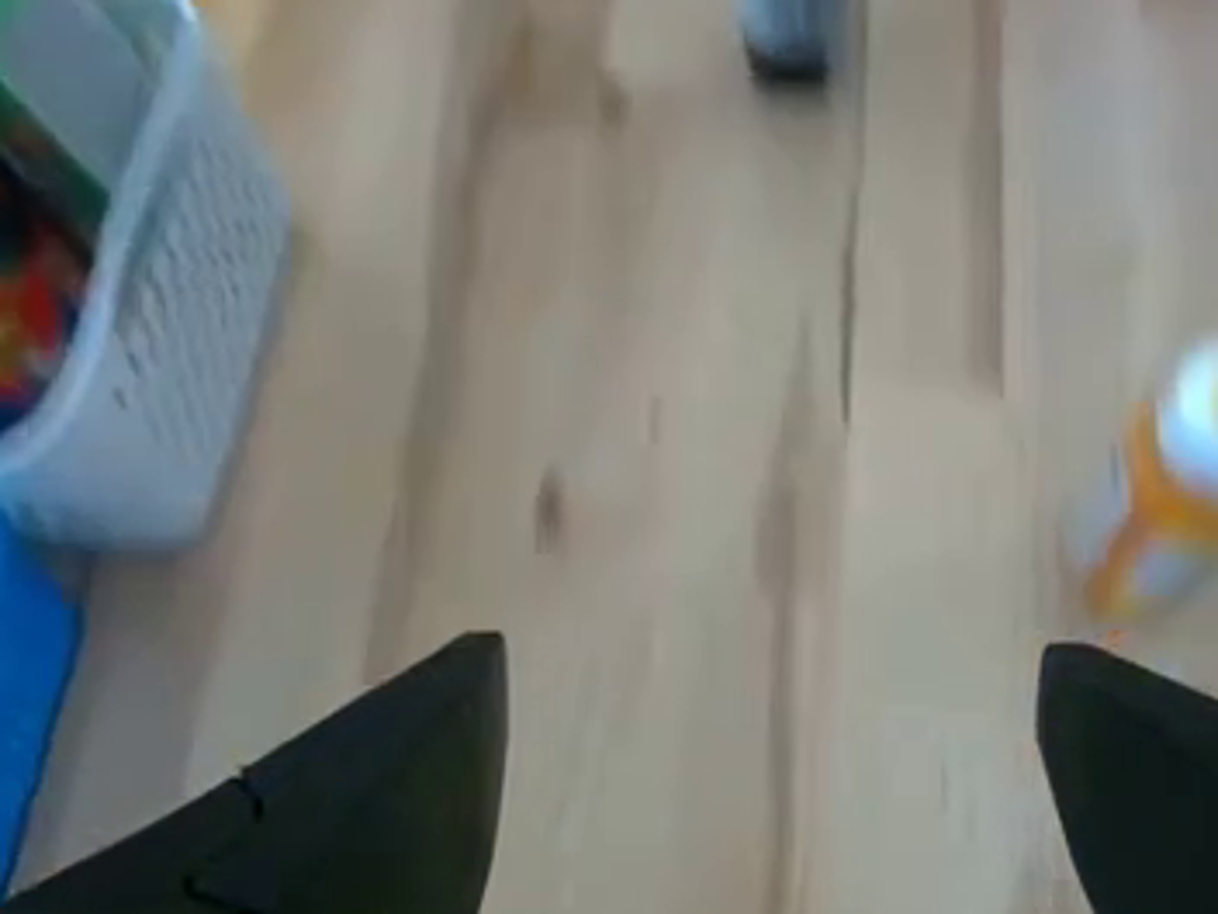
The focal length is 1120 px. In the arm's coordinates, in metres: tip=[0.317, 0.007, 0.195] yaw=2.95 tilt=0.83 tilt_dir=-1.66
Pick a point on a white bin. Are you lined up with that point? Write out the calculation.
White bin: pixel (105, 472)
Spot straight below the gripper: (803, 911)
Gap right in the image ≈ -0.168 m
Gap up in the image ≈ 0.099 m
Image right, in the arm's axes = (cos(yaw), sin(yaw)) = (cos(2.95), sin(2.95)) = (-0.982, 0.190)
Image up, in the arm's axes = (-sin(yaw), cos(yaw)) = (-0.190, -0.982)
Move = gap right * image right + gap up * image up = -0.168 * (-0.982, 0.190) + 0.099 * (-0.190, -0.982) = (0.146, -0.129) m
New position = tip + move = (0.317, 0.007) + (0.146, -0.129) = (0.463, -0.122) m
Distance to move = sqrt(0.146^2 + (-0.129)^2) = 0.195 m
Lined up (within 0.02 m)? 0.195 >= 0.02, so no
